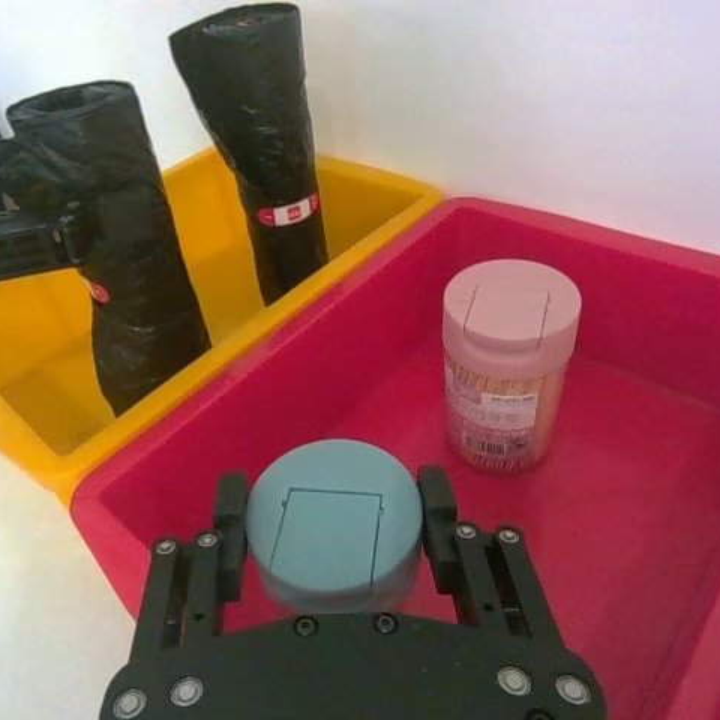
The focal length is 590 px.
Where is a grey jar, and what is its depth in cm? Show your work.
Position in the image: (335, 530)
Endpoints: (246, 525), (422, 525)
Size in the image = 422 − 246 = 176 px
Real size ≈ 4.5 cm
Depth = focal length × real size / size in the image = 590 × 4.5 / 176 = 15.1 cm
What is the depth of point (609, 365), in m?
0.284
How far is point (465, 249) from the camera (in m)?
0.304
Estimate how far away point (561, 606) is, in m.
0.214
